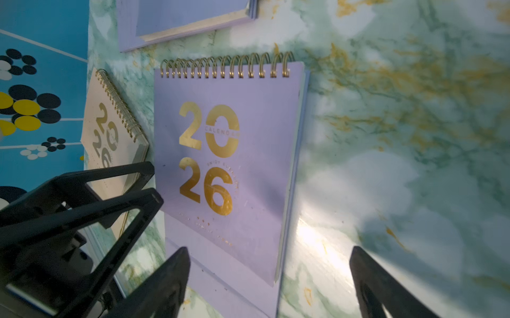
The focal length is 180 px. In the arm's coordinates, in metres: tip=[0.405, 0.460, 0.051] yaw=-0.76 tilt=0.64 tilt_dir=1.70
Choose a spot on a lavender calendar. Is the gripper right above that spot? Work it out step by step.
Lavender calendar: pixel (227, 123)
Going straight down, the gripper lands at: (290, 229)
Gap right in the picture ≈ -0.048 m
Gap up in the picture ≈ 0.070 m
Picture right, in the arm's axes = (cos(yaw), sin(yaw)) = (cos(-0.76), sin(-0.76)) = (0.725, -0.689)
Picture up, in the arm's axes = (-sin(yaw), cos(yaw)) = (0.689, 0.725)
Move = gap right × picture right + gap up × picture up = -0.048 × (0.725, -0.689) + 0.070 × (0.689, 0.725) = (0.013, 0.084) m
Target = tip + move = (0.405, 0.460) + (0.013, 0.084) = (0.418, 0.544) m
Length of the move = √(0.013² + 0.084²) = 0.085 m
Lined up (within 0.02 m)? 0.085 ≥ 0.02, so no
